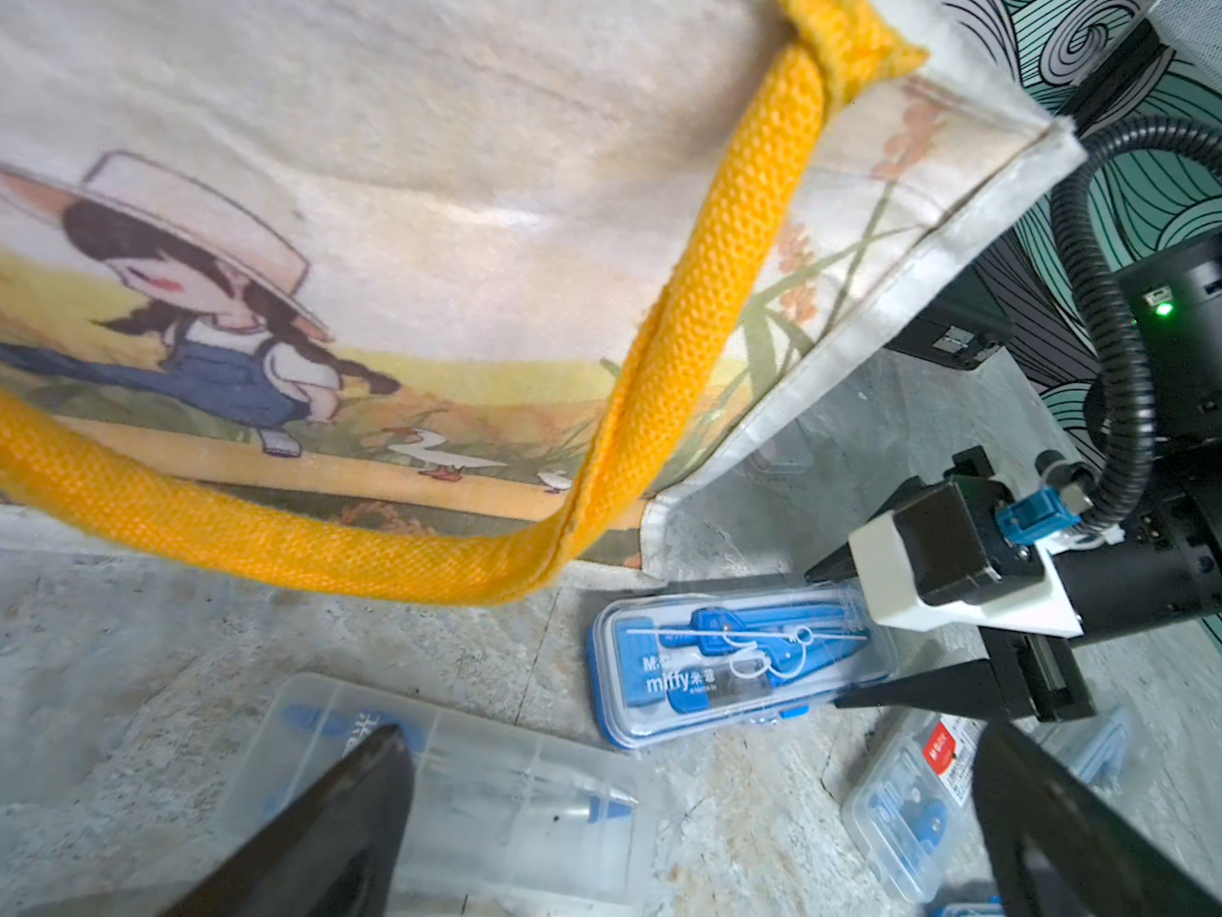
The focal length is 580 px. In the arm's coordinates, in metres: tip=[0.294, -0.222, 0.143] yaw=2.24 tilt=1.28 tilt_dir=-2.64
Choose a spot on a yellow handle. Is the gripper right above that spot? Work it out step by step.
Yellow handle: at (30, 455)
Going straight down, the gripper lands at: (490, 866)
Gap right in the picture ≈ -0.119 m
Gap up in the picture ≈ 0.040 m
Picture right, in the arm's axes = (cos(yaw), sin(yaw)) = (cos(2.24), sin(2.24)) = (-0.620, 0.784)
Picture up, in the arm's axes = (-sin(yaw), cos(yaw)) = (-0.784, -0.620)
Move = gap right · picture right + gap up · picture up = -0.119 · (-0.620, 0.784) + 0.040 · (-0.784, -0.620) = (0.042, -0.118) m
New position = tip + move = (0.294, -0.222) + (0.042, -0.118) = (0.336, -0.340) m
Length of the move = √(0.042² + (-0.118)²) = 0.125 m
Lined up (within 0.02 m)? 0.125 ≥ 0.02, so no
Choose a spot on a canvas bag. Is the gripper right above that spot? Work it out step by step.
Canvas bag: at (383, 90)
Going straight down, the gripper lands at: (490, 866)
Gap right in the picture ≈ -0.072 m
Gap up in the picture ≈ 0.058 m
Picture right, in the arm's axes = (cos(yaw), sin(yaw)) = (cos(2.24), sin(2.24)) = (-0.620, 0.784)
Picture up, in the arm's axes = (-sin(yaw), cos(yaw)) = (-0.784, -0.620)
Move = gap right · picture right + gap up · picture up = -0.072 · (-0.620, 0.784) + 0.058 · (-0.784, -0.620) = (-0.001, -0.092) m
New position = tip + move = (0.294, -0.222) + (-0.001, -0.092) = (0.293, -0.314) m
Length of the move = √((-0.001)² + (-0.092)²) = 0.092 m
Lined up (within 0.02 m)? 0.092 ≥ 0.02, so no
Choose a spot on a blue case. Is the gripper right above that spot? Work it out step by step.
Blue case: at (695, 662)
Going straight down, the gripper lands at: (490, 866)
Gap right in the picture ≈ 0.068 m
Gap up in the picture ≈ 0.068 m
Picture right, in the arm's axes = (cos(yaw), sin(yaw)) = (cos(2.24), sin(2.24)) = (-0.620, 0.784)
Picture up, in the arm's axes = (-sin(yaw), cos(yaw)) = (-0.784, -0.620)
Move = gap right · picture right + gap up · picture up = 0.068 · (-0.620, 0.784) + 0.068 · (-0.784, -0.620) = (-0.095, 0.011) m
New position = tip + move = (0.294, -0.222) + (-0.095, 0.011) = (0.199, -0.211) m
Length of the move = √((-0.095)² + 0.011²) = 0.096 m
Lined up (within 0.02 m)? 0.096 ≥ 0.02, so no
